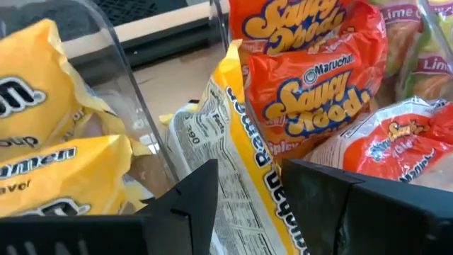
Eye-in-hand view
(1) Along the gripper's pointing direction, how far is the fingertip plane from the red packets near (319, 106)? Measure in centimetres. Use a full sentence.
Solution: The gripper's remaining advance to be level with the red packets near (319, 106) is 7.1 cm.
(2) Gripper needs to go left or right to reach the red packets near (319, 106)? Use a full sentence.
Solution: With the gripper as reference, the red packets near (319, 106) sits to the right.
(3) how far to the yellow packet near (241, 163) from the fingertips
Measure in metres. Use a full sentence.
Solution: The Euclidean distance from the gripper fingertips to the yellow packet near (241, 163) is 0.005 m.
